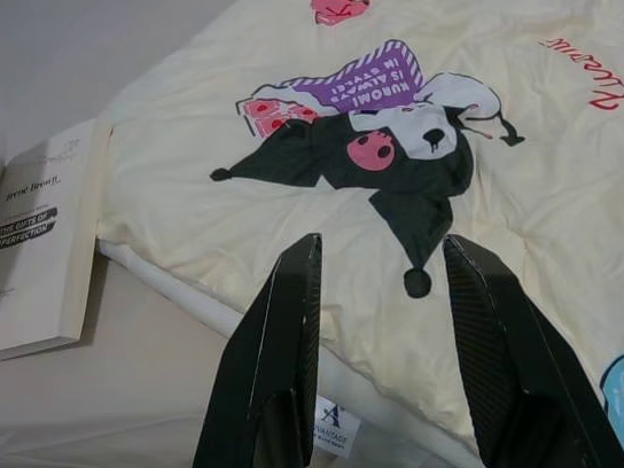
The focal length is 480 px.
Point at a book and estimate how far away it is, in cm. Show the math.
Pixel: (41, 240)
Endpoints: (23, 355), (49, 139)
Apparent size = √((49 − 23)² + (355 − 139)²) = 218 px
Physical size ≈ 19.5 cm
Distance = focal length × physical size ÷ apparent size = 480 × 19.5 ÷ 218 = 42.9 cm
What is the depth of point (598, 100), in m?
0.425
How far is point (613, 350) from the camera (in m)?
0.294
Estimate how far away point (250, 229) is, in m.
0.347
